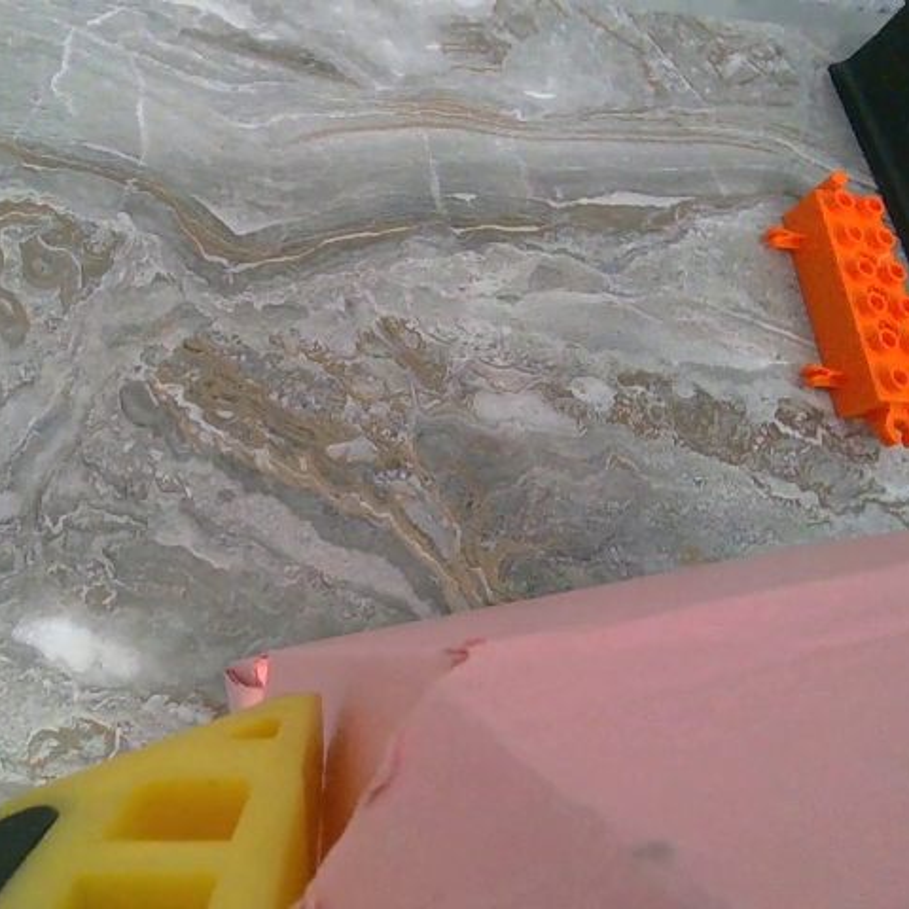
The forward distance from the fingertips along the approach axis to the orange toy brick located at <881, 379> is 0.197 m.
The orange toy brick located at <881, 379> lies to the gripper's right.
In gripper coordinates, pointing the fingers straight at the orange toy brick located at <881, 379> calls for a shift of 0.196 m to the right and 0.022 m down.
